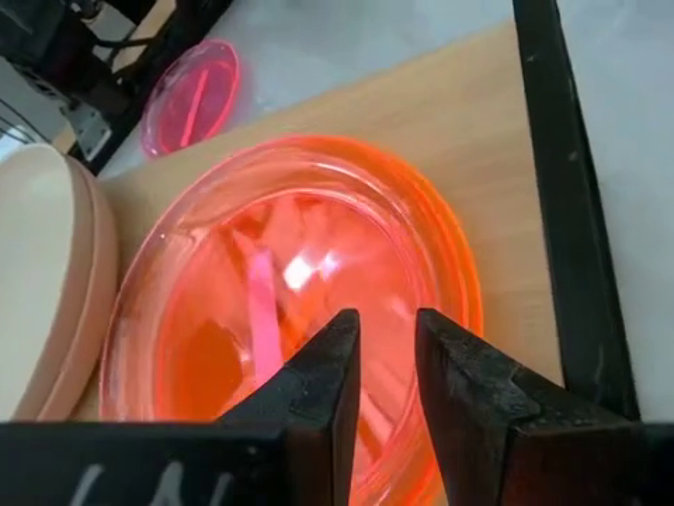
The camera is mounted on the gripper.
measured depth of pixel x=259, y=288	180mm
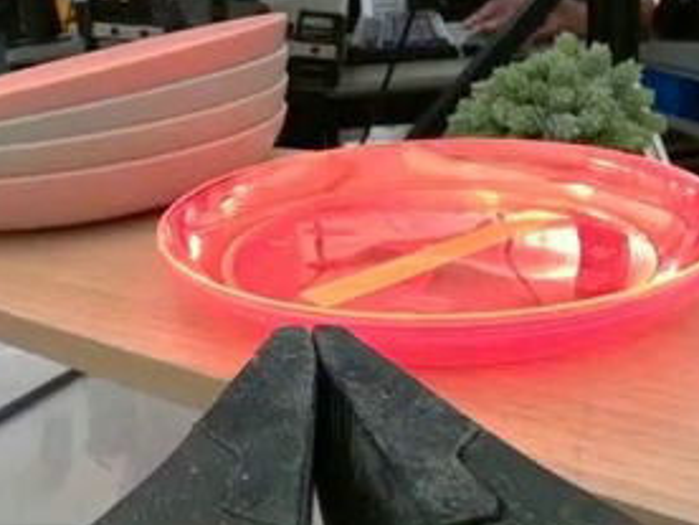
measured depth of pixel x=540, y=163	292mm
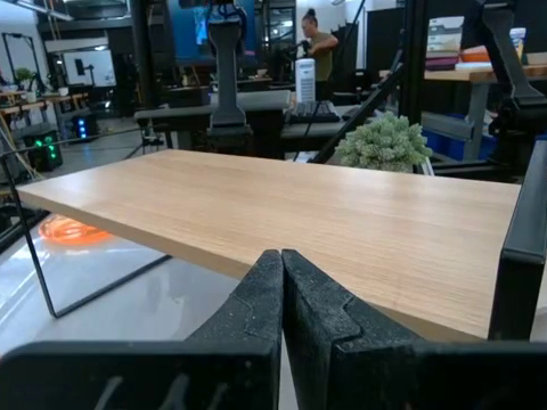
measured depth of pixel x=26, y=35	3814mm
